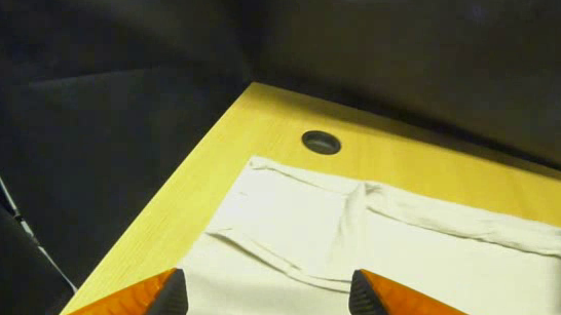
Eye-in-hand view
Please estimate how far the table @ [275, 124] lies from point [32, 197]. Measure in inches. Roughly is fine. Write numbers in words.
fourteen inches
Report the depth value at the trousers @ [337, 268]. Measure in inches. Roughly is fine. Write numbers in words.
nine inches
The table @ [275, 124] — depth in inches? Roughly is fine. Write numbers in words.
fifteen inches
What's the depth to point [381, 164] in inches? Roughly is fine. Write numbers in words.
fourteen inches
How far is the trousers @ [337, 268] located from point [381, 164] in inches? Roughly is fine. Write numbers in words.
six inches
